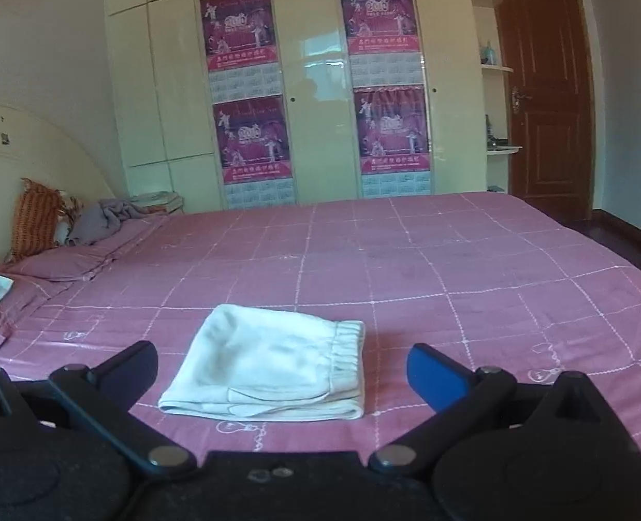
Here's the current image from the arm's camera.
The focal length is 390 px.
### Roughly how far is the pants near (273,364) from the brown door near (542,84) in the actual scene? Measure in centimeters.
269.8 cm

### For this photo, is the brown door near (542,84) or the point at (46,195) closer to the camera?
The point at (46,195)

### Estimate depth: the point at (419,227). Measure in centimeters.
115.0 cm

### Give an estimate of the distance between the point at (419,227) and the point at (35,225). Measure in centimeters.
131.4 cm

### What's the camera depth reading for the point at (35,225)? Measure in centimeters.
110.5 cm

### Which one is closer to the lens, the point at (246,143) or the pants near (273,364), in this image?
The pants near (273,364)

### How far is the point at (46,195) to the point at (79,3)? Measure in centimeters.
115.5 cm

### How far off is the point at (273,84) from whoever took this picture? Measure in centimeters.
184.4 cm

